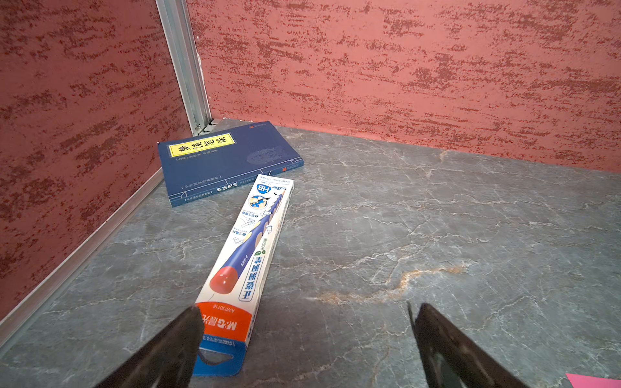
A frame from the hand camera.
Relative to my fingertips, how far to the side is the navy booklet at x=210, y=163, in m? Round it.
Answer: 0.14 metres to the left
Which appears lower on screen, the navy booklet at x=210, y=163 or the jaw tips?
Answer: the jaw tips
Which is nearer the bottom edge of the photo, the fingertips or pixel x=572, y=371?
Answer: pixel x=572, y=371
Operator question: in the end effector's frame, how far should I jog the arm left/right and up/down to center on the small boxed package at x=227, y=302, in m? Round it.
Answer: 0.06 metres to the left / 0.06 metres down
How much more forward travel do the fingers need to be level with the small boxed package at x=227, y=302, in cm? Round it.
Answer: 6 centimetres
